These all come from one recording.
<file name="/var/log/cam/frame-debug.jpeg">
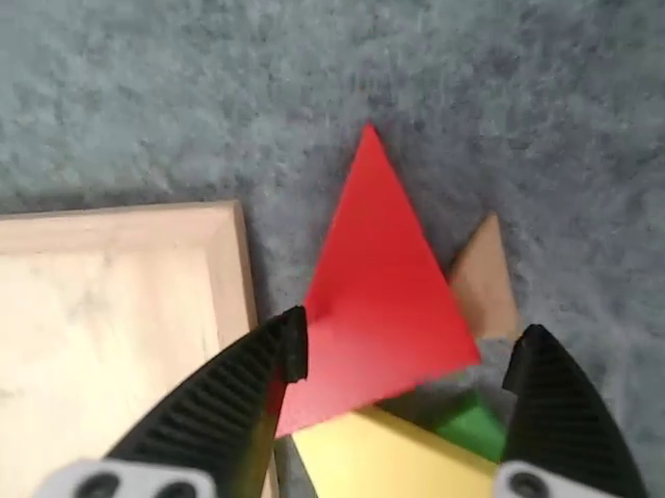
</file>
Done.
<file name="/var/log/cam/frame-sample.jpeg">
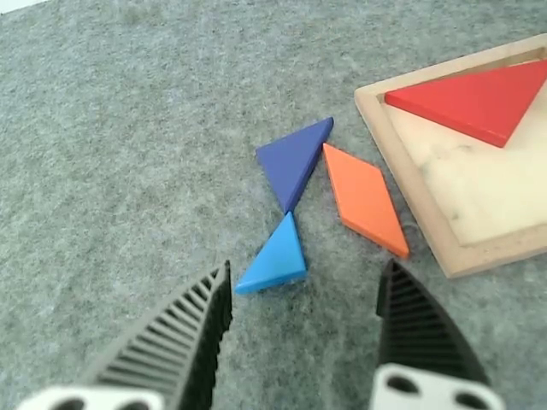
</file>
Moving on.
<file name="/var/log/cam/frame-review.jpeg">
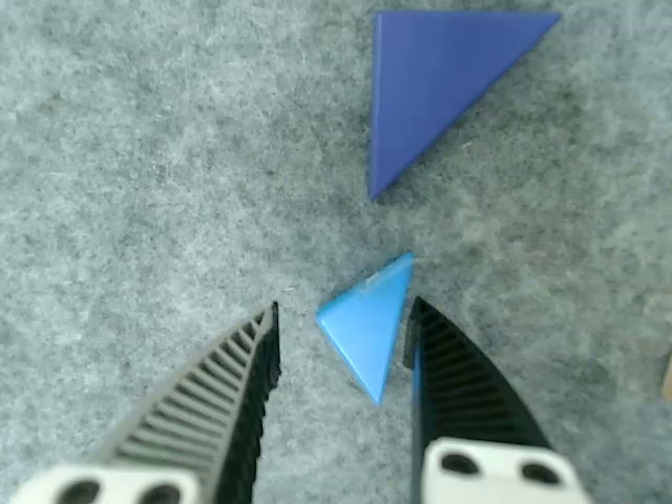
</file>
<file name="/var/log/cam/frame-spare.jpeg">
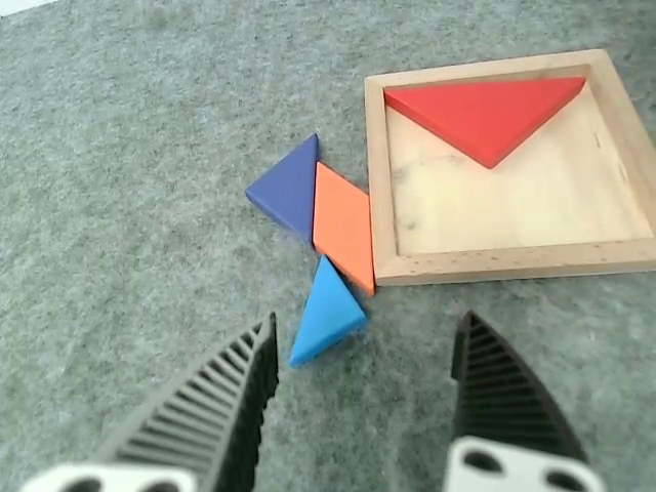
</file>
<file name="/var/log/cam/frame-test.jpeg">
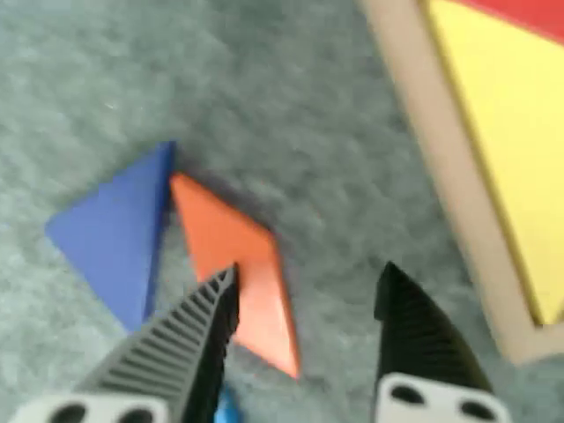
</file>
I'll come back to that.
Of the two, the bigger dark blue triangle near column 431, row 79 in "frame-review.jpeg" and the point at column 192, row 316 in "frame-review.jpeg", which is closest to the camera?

The bigger dark blue triangle near column 431, row 79 in "frame-review.jpeg"

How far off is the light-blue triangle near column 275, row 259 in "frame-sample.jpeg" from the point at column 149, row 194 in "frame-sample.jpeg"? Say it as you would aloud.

Nine centimetres

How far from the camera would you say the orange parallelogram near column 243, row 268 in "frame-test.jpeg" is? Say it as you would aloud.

Twelve centimetres

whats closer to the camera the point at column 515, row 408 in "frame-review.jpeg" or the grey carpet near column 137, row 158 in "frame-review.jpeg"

The point at column 515, row 408 in "frame-review.jpeg"

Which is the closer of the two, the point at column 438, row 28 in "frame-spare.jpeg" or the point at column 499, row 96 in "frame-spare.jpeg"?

The point at column 499, row 96 in "frame-spare.jpeg"

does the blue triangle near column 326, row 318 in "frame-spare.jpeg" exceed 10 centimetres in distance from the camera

Yep

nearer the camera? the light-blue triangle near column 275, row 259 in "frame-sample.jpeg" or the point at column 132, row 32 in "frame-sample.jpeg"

The light-blue triangle near column 275, row 259 in "frame-sample.jpeg"

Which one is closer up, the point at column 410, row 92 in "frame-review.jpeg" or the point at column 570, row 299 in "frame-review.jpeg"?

The point at column 410, row 92 in "frame-review.jpeg"

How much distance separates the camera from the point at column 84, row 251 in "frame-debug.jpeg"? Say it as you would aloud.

Fourteen centimetres

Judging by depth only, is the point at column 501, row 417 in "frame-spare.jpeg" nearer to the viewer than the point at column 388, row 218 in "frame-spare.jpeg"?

Yep

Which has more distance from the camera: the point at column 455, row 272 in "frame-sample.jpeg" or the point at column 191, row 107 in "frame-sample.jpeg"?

The point at column 191, row 107 in "frame-sample.jpeg"

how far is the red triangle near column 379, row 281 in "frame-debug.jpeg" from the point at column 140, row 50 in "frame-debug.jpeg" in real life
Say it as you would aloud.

Nine centimetres

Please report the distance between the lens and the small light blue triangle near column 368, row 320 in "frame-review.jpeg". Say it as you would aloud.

Fourteen centimetres

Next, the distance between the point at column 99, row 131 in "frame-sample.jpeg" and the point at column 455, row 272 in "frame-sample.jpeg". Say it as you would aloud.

Twenty-three centimetres

